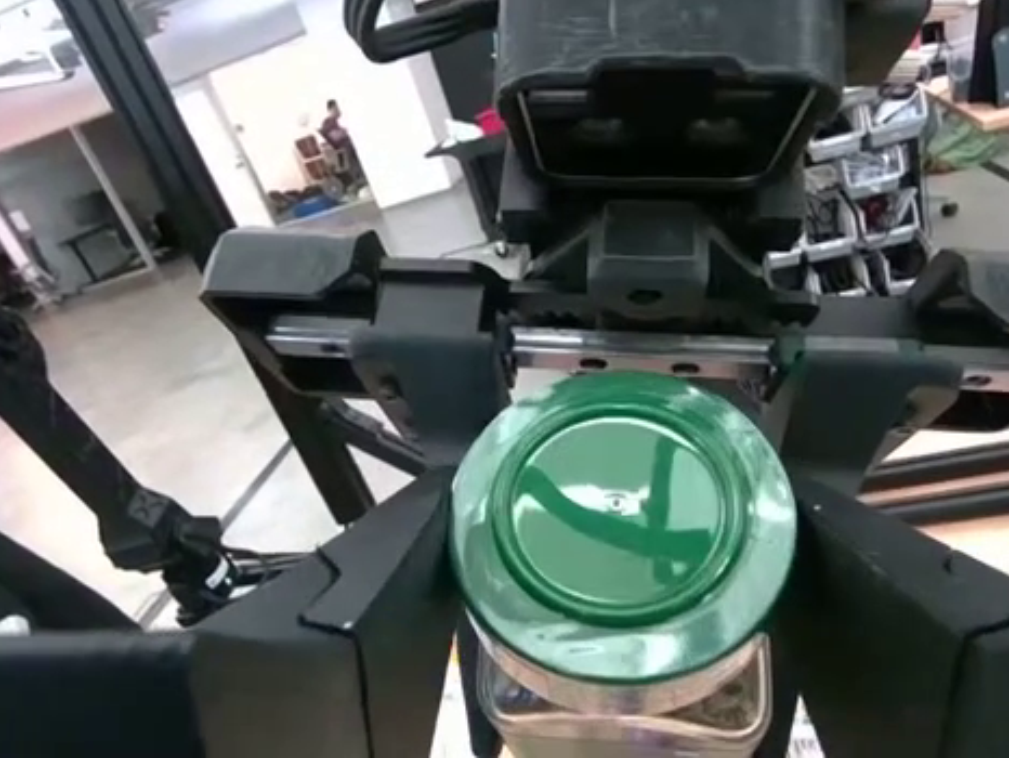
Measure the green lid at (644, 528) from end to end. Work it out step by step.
Real size ≈ 4.1 cm
Edge pixels: (453, 528), (793, 528)
Apparent size = 793 - 453 = 340 px
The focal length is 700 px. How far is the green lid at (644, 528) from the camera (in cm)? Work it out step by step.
Distance = focal length * real size / apparent size = 700 * 4.1 / 340 = 8.4 cm
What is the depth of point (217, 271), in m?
0.142
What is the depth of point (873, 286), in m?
2.107
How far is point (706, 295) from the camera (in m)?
0.149
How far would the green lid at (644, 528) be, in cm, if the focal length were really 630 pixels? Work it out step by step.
Distance = focal length * real size / apparent size = 630 * 4.1 / 340 = 7.6 cm
